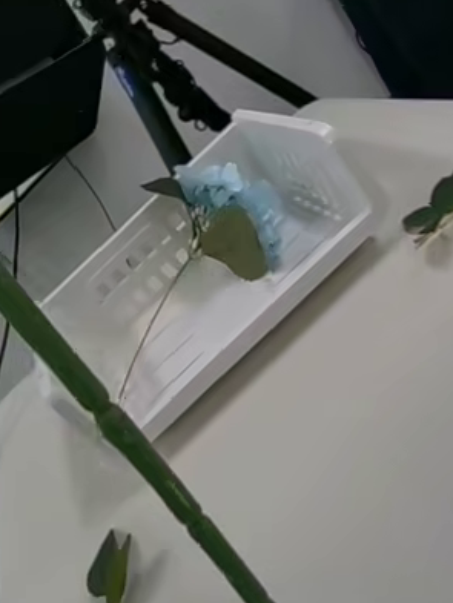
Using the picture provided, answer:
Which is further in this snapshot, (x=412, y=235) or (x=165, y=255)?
(x=165, y=255)

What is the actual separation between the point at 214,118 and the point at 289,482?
32.14 inches

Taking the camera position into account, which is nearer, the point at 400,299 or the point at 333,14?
the point at 400,299

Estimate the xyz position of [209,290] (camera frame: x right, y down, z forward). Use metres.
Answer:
(-0.020, -0.013, 0.725)

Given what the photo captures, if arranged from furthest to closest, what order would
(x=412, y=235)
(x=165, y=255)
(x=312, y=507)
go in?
1. (x=165, y=255)
2. (x=412, y=235)
3. (x=312, y=507)

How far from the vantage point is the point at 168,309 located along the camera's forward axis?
0.76m

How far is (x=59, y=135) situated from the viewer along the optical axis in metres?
0.15

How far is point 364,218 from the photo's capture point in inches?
22.25

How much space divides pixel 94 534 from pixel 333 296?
0.32m

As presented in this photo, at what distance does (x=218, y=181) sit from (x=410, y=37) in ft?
2.09

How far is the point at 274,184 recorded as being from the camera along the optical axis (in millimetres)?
780

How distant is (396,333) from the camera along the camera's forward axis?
19.37 inches

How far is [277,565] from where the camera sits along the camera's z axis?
41.3 centimetres

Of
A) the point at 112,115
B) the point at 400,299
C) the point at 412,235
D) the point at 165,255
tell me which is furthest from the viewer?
the point at 112,115

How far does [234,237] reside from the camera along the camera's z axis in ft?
2.11

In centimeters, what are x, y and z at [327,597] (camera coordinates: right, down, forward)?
(6.3, 18.5, 37.3)

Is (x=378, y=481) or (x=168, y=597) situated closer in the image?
(x=378, y=481)

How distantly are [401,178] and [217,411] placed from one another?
12.57 inches

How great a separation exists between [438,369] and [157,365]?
0.34 meters

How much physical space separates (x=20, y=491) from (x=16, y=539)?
73 mm

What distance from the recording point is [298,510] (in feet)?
1.42

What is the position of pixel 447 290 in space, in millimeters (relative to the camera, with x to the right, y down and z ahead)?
(181, -9, 489)

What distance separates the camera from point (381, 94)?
2.58 meters
